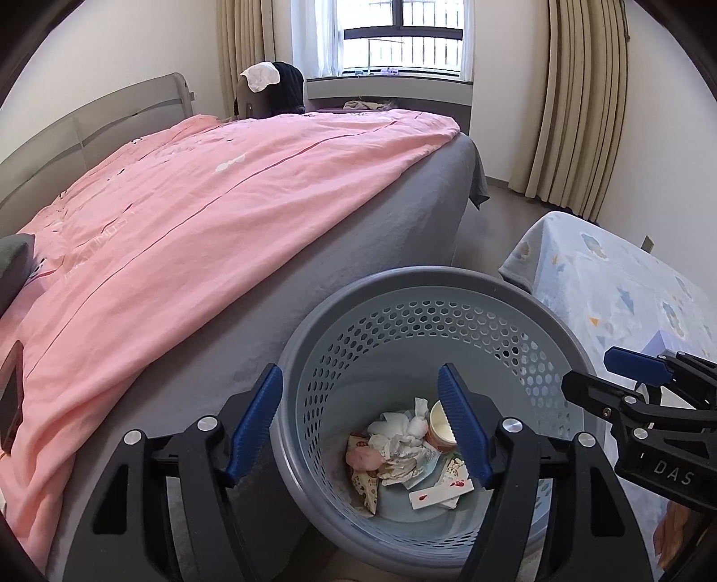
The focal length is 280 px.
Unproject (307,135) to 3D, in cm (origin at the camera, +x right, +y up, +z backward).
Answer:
(-9.5, 30.4, -42.1)

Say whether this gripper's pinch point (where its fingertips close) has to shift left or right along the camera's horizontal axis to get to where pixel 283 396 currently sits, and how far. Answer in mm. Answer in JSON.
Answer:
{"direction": "left", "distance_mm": 50}

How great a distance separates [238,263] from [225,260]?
1.3cm

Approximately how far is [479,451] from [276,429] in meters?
0.127

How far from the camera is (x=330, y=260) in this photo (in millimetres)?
276

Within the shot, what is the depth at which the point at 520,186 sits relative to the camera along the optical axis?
152.9 cm

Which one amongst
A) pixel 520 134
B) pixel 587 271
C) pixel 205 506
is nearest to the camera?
pixel 205 506

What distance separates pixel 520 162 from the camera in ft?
4.685

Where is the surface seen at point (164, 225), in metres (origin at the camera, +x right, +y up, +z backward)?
(-0.214, 0.088, -0.236)

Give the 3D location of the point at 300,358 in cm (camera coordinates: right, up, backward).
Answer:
(-4.4, -4.0, -20.1)

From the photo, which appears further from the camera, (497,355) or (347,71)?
(347,71)

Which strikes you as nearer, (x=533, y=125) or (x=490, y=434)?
(x=490, y=434)

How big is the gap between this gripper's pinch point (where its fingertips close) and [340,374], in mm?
154

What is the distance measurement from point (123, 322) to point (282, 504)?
0.195 meters

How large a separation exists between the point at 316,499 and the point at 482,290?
23.6cm

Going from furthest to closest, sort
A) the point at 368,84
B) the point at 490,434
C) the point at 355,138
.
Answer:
the point at 368,84, the point at 355,138, the point at 490,434

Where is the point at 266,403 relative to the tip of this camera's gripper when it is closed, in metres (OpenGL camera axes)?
(-0.035, -0.002, 0.035)

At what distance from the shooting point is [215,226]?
232mm

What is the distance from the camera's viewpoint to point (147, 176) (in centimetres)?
42.3

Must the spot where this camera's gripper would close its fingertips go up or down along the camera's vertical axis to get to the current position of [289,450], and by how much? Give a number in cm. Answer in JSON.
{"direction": "down", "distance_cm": 5.1}

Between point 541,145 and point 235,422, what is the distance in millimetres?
1969

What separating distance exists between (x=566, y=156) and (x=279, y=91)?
6.225 ft

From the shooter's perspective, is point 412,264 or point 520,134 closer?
point 412,264

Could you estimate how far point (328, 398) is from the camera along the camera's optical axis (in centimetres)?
26.3

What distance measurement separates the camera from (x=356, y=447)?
0.333m

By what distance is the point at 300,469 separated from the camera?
136mm

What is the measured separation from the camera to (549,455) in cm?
6.1
